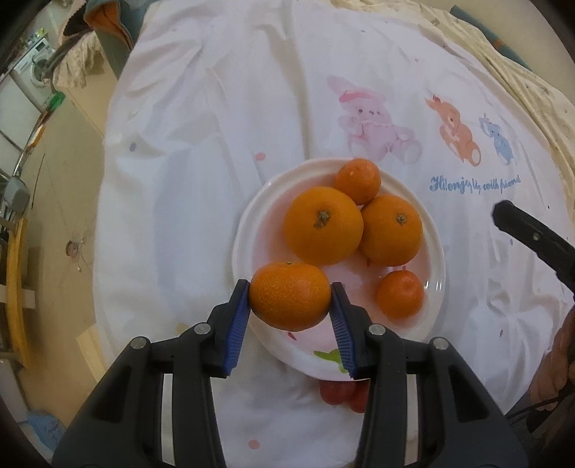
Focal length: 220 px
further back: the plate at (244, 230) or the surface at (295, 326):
the plate at (244, 230)
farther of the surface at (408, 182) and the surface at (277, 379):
the surface at (408, 182)
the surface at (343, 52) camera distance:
28.6 centimetres
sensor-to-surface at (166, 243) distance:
16.3 centimetres
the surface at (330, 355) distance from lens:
15.8 centimetres
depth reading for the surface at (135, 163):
17.2 centimetres
